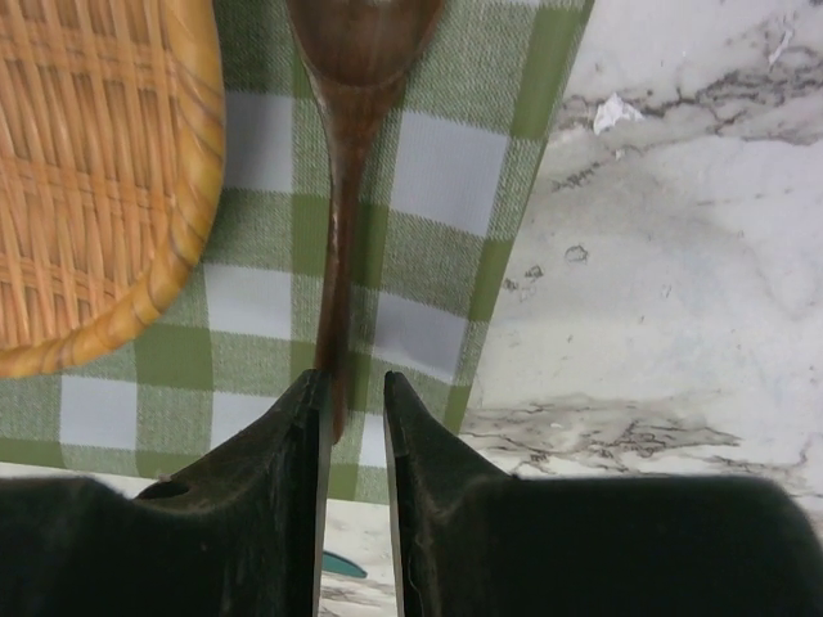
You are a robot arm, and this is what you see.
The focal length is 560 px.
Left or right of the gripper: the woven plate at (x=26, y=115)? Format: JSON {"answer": "left"}
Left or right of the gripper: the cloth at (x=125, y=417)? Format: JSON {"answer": "left"}
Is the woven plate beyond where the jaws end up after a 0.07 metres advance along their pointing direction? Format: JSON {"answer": false}
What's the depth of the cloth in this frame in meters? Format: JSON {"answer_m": 0.18}
